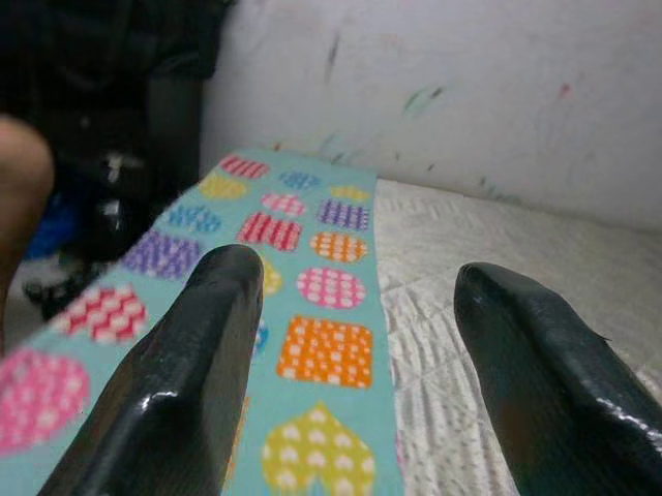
Operator: What's the 3D distance the spot at (542, 267) to the blanket near (311, 279)?
A) 89.8 centimetres B) 60.0 centimetres
Robot: B) 60.0 centimetres
Operator: Which sits closer to the camera, the blanket near (311, 279) or the spot at (409, 478), in this frame?
A) the blanket near (311, 279) B) the spot at (409, 478)
Robot: B) the spot at (409, 478)
Operator: What's the camera depth reading for the spot at (510, 352)?
A) 2.6 centimetres B) 3.7 centimetres C) 7.5 centimetres D) 5.3 centimetres
Robot: C) 7.5 centimetres
Operator: Between the spot at (486, 471) and the spot at (72, 308), how much farther out is the latter?
A) 18.4 centimetres B) 10.4 centimetres
Robot: B) 10.4 centimetres
